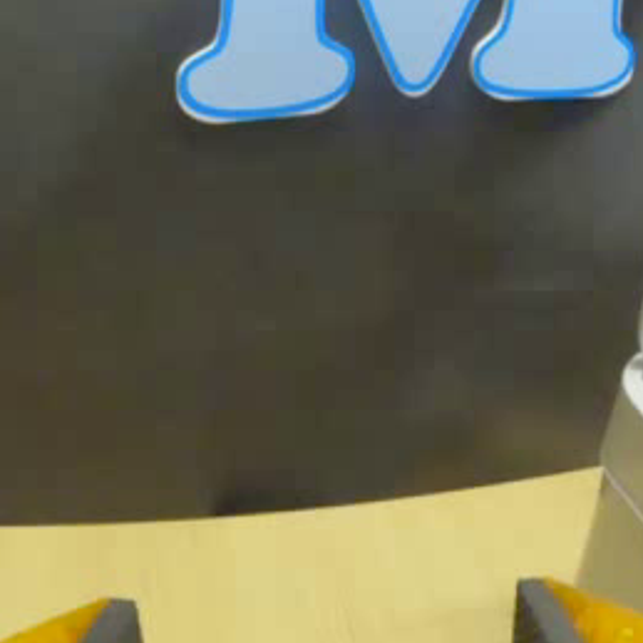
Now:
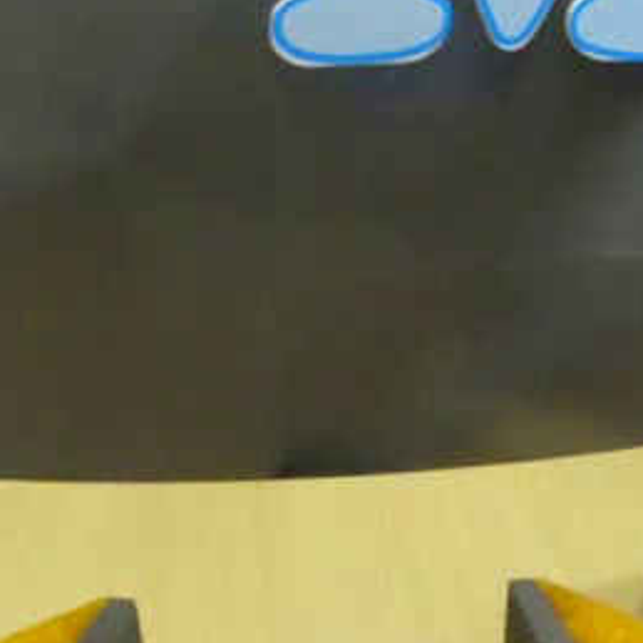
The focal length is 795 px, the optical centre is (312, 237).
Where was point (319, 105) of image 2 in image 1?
[229, 157]
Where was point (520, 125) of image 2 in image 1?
[428, 166]
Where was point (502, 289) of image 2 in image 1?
[419, 326]
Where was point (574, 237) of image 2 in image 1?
[488, 272]
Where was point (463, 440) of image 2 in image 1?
[392, 473]
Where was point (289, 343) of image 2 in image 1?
[213, 386]
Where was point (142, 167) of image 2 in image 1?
[61, 221]
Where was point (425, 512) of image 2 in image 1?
[360, 544]
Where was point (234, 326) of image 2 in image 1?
[159, 371]
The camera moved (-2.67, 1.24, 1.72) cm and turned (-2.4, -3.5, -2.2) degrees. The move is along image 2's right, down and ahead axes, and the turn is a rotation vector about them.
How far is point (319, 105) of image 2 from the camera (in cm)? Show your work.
Match in image 1: (229, 157)
Lens distortion: too large to triangulate
Depth by eye ≈ 52.2 cm
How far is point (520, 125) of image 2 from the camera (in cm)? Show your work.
Match in image 1: (428, 166)
Lens distortion: too large to triangulate
Depth by eye ≈ 54.3 cm
